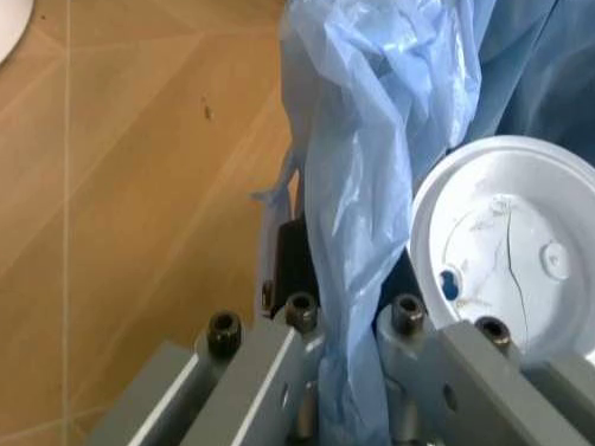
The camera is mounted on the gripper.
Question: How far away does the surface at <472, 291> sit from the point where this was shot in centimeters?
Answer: ~14.9 centimetres

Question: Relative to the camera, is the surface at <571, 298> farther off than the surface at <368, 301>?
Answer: yes

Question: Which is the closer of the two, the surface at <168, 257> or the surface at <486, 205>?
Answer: the surface at <486, 205>

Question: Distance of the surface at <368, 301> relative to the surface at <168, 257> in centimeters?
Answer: ~43.0 centimetres

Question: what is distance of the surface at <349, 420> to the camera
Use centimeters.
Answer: ~9.5 centimetres

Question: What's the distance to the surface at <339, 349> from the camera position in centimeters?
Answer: ~9.4 centimetres

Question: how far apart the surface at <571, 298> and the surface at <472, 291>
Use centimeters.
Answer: ~3.6 centimetres

